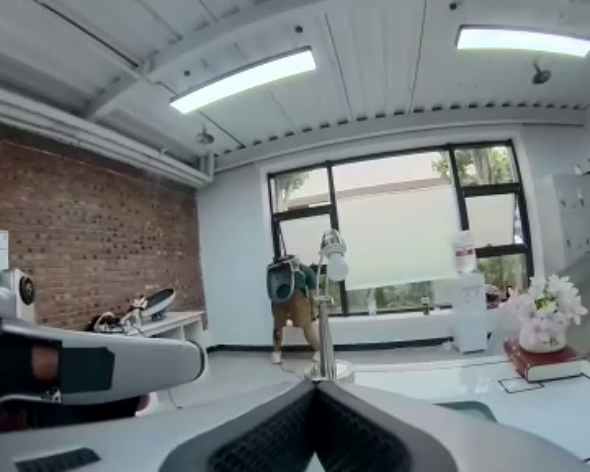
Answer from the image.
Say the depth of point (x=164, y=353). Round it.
11cm
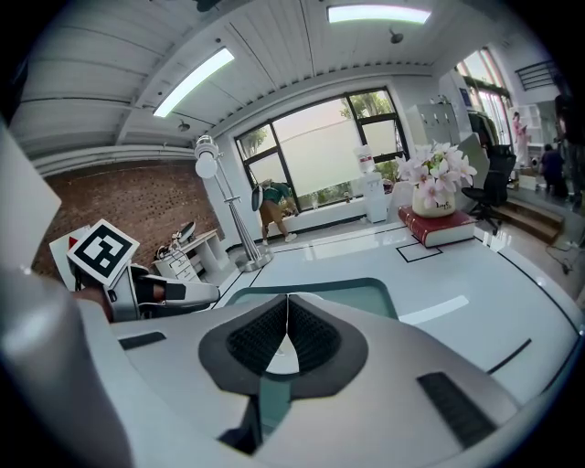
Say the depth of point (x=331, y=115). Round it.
224cm
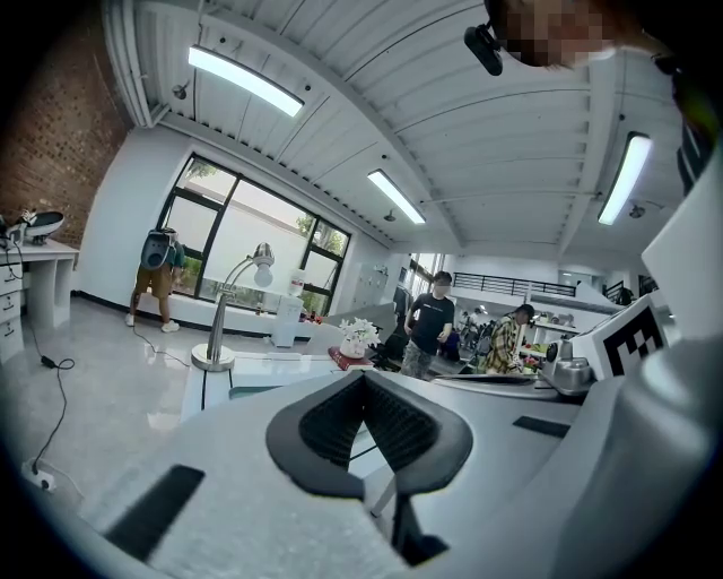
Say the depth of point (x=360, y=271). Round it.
340cm
